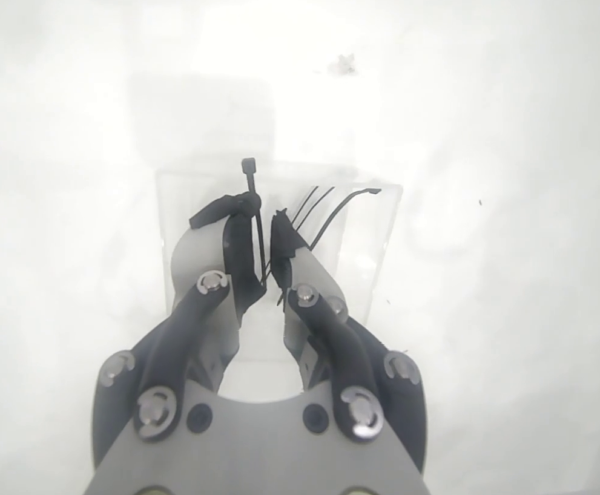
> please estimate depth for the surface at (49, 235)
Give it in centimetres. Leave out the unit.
13.2
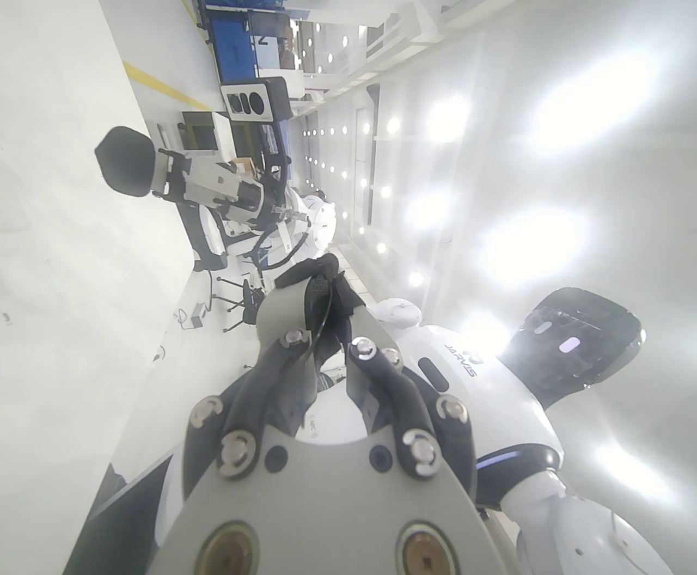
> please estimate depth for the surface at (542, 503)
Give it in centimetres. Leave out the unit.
32.1
